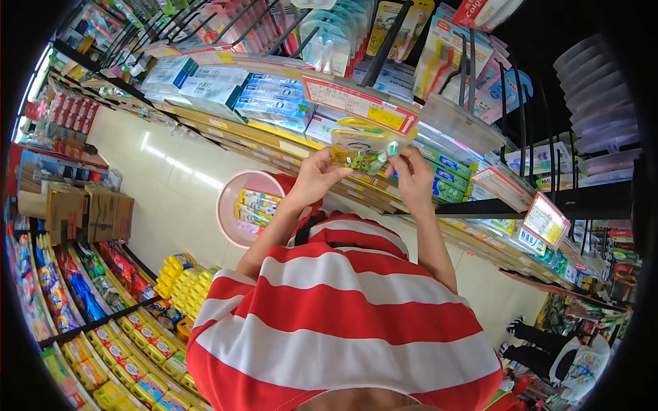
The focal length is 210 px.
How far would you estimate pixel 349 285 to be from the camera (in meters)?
0.227

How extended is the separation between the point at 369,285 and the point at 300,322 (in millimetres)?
107

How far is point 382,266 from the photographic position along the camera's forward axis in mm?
290

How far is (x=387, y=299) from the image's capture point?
0.747ft

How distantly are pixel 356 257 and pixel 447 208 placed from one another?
0.354m

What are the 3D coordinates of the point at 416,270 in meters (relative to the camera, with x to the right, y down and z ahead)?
(0.137, 0.097, 0.293)

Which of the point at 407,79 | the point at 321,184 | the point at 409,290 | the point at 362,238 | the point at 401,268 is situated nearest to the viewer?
the point at 409,290

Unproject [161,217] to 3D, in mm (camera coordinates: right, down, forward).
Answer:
(-1630, 99, 1594)

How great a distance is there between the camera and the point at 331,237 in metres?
0.406

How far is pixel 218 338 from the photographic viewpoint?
0.485 feet

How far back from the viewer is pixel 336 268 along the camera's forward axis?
0.247 meters

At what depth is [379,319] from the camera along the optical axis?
0.628 ft

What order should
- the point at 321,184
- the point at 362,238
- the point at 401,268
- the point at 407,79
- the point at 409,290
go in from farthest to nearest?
1. the point at 407,79
2. the point at 362,238
3. the point at 321,184
4. the point at 401,268
5. the point at 409,290

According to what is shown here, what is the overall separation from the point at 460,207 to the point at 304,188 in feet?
1.341

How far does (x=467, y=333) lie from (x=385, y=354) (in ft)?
0.361

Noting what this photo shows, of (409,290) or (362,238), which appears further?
(362,238)

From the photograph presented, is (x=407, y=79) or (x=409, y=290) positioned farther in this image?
(x=407, y=79)

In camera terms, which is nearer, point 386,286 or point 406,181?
point 386,286

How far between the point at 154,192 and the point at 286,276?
2.043m

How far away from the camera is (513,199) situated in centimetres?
15.4

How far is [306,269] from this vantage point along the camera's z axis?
255 mm

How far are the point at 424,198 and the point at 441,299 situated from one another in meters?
0.150

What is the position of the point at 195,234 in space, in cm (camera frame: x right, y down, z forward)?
(-127.7, 26.1, 173.4)
